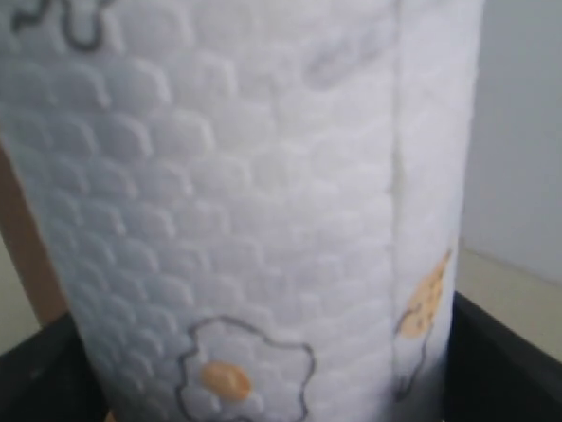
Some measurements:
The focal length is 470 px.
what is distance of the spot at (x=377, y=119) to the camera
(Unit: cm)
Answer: Approximately 5.7 centimeters.
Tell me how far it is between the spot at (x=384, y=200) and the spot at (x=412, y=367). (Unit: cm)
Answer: I get 3.5 centimeters.
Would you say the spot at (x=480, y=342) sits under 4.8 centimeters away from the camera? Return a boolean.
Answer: false
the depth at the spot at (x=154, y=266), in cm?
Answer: It's 6.3 centimeters away.
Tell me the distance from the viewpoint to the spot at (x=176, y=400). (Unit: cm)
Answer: 7.6 centimeters or so.
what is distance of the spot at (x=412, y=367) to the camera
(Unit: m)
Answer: Depth: 0.082 meters.
